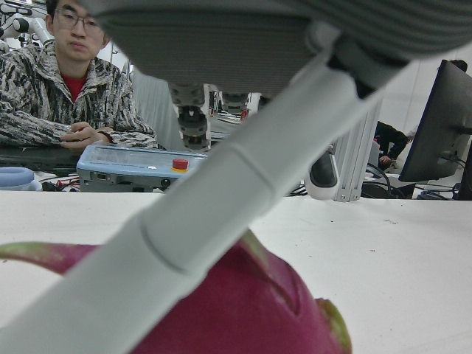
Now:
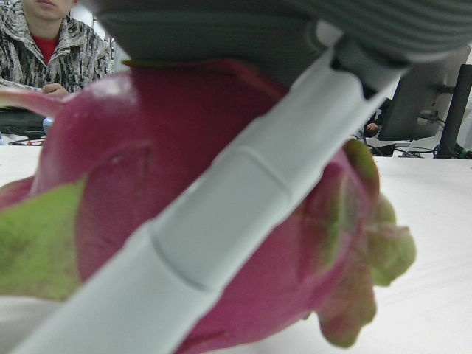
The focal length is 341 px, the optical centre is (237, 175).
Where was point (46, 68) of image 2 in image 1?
[73, 105]
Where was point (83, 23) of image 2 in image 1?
[110, 63]
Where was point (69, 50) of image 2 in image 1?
[96, 88]
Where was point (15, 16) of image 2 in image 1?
[47, 57]
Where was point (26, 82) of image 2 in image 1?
[53, 119]
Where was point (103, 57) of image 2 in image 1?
[127, 95]
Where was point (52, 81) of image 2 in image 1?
[78, 117]
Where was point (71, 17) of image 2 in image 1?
[99, 57]
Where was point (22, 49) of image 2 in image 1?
[51, 87]
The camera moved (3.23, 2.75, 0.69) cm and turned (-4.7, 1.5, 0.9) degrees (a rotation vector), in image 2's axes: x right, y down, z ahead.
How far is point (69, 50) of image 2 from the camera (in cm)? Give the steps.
Same point in image 1: (96, 88)
Lens distortion: small
Corrected for the turn = (96, 88) rotated by (4.7, -1.5, -0.9) degrees = (80, 59)
Shift in x = 80 - 69 = 11 px
Pixels from centre = 80 - 237 = -157 px
Depth = (focal length * move right - pixels from centre * move ahead) / shift = (341 * 3.23 - (-157) * 0.69) / 11 = (1101.43 - (-108.33)) / 11 = 1209.76 / 11 = 110.0 cm
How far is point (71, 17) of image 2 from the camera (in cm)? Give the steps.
Same point in image 1: (99, 57)
Lens distortion: small
Corrected for the turn = (99, 57) rotated by (4.7, -1.5, -0.9) degrees = (82, 26)
Shift in x = 82 - 71 = 11 px
Pixels from centre = 82 - 237 = -155 px
Depth = (focal length * move right - pixels from centre * move ahead) / shift = (341 * 3.23 - (-155) * 0.69) / 11 = (1101.43 - (-106.95)) / 11 = 1208.38 / 11 = 109.9 cm
